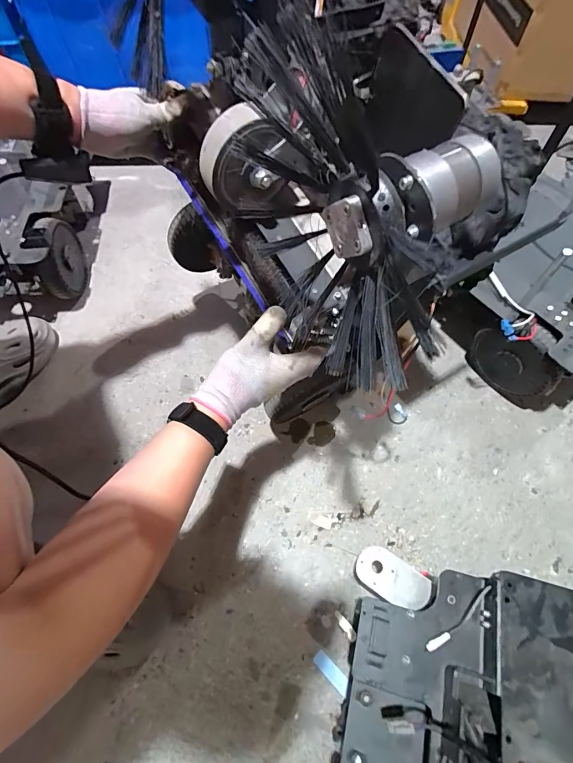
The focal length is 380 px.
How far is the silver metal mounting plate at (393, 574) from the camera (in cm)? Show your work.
Edge pixels: (358, 556), (430, 602)
Real span ≈ 12.3 cm
Span in the image = sqrt((430 - 358)^2 + (602 - 556)^2) = 85 px
Depth = focal length * real span / span in the image = 380 * 12.3 / 85 = 55.0 cm
